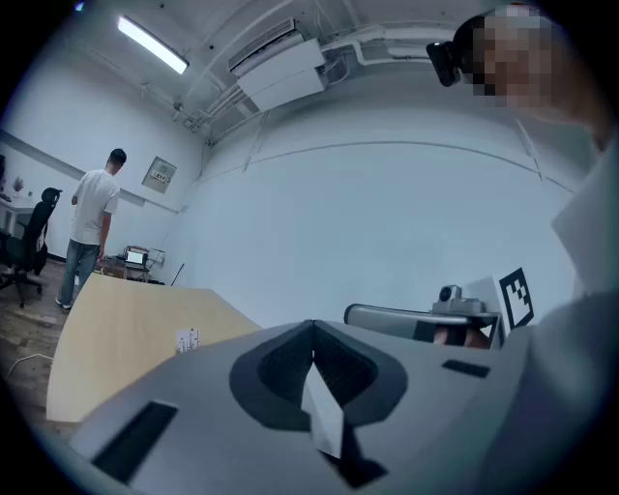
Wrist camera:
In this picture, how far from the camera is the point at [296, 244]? 91.3 cm
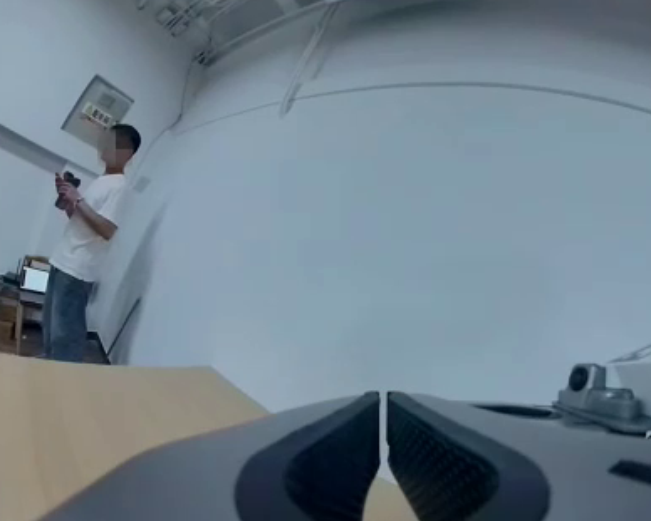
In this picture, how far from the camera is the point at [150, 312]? 148.8 cm
